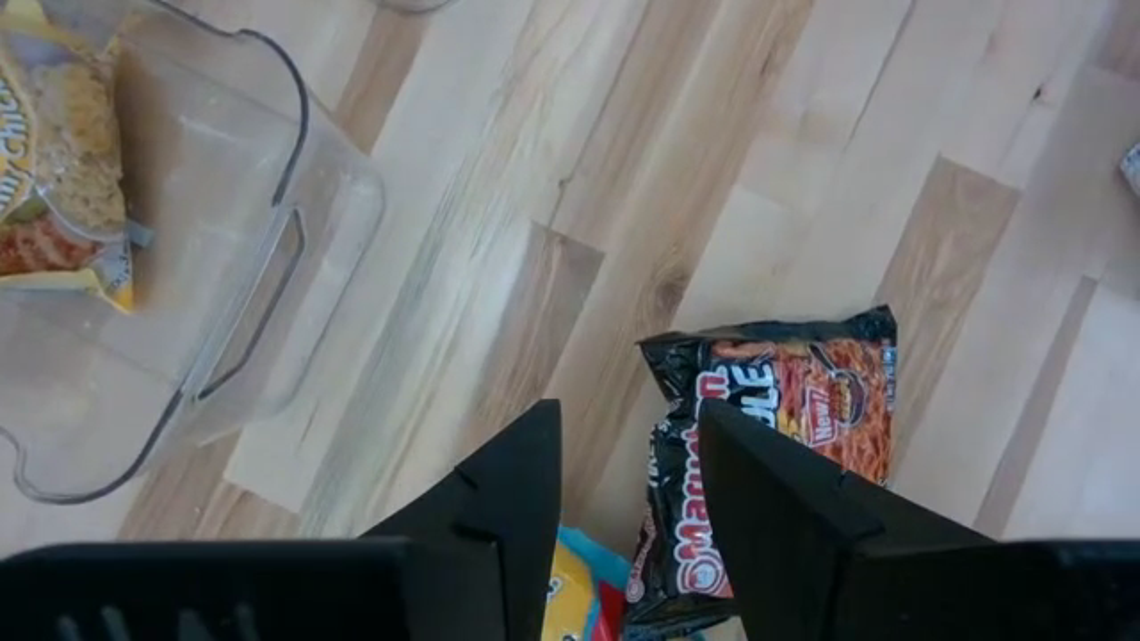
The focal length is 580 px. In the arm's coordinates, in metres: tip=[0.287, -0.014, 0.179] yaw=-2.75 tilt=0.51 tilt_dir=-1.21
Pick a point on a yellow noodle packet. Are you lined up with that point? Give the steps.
Yellow noodle packet: pixel (65, 243)
Spot straight below the gripper: (591, 424)
Offset right in the image ≈ -0.234 m
Offset up in the image ≈ 0.080 m
Image right, in the arm's axes = (cos(yaw), sin(yaw)) = (cos(-2.75), sin(-2.75)) = (-0.924, -0.382)
Image up, in the arm's axes = (-sin(yaw), cos(yaw)) = (0.382, -0.924)
Move = offset right × image right + offset up × image up = -0.234 × (-0.924, -0.382) + 0.080 × (0.382, -0.924) = (0.247, 0.015) m
Target = tip + move = (0.287, -0.014) + (0.247, 0.015) = (0.534, 0.001) m
Distance to move = √(0.247² + 0.015²) = 0.247 m
Lined up (within 0.02 m)? 0.247 ≥ 0.02, so no
